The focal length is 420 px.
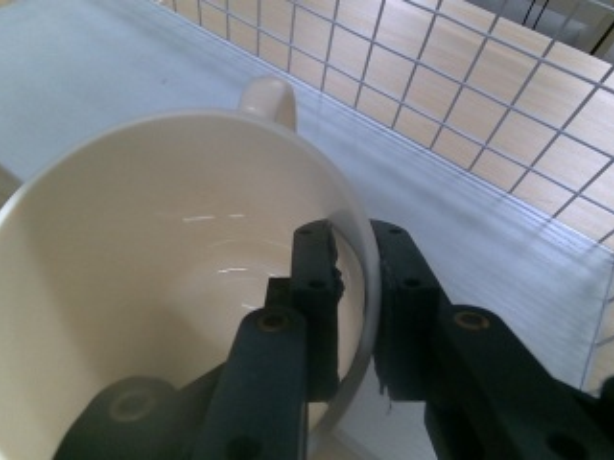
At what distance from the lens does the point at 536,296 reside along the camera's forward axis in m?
0.20

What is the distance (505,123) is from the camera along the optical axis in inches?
11.34

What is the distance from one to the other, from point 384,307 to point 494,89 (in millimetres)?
289

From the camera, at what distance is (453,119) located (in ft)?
0.94

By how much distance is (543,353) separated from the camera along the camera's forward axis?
0.586ft

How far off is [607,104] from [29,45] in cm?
40.8

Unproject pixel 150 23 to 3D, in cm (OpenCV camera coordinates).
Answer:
(-10.7, -14.1, 28.4)

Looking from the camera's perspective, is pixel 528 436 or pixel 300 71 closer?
pixel 528 436

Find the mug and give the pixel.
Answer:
(142,288)

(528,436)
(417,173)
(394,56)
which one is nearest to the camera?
(528,436)

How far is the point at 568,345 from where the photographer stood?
18.2 cm

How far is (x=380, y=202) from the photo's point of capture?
0.22 m

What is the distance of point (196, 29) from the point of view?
0.936ft

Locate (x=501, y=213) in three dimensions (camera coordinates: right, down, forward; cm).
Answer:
(10.4, -0.9, 22.0)

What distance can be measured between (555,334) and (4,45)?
0.34 meters

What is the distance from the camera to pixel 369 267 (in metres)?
0.09

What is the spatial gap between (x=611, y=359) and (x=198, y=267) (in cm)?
18.7

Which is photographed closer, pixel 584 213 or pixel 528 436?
pixel 528 436
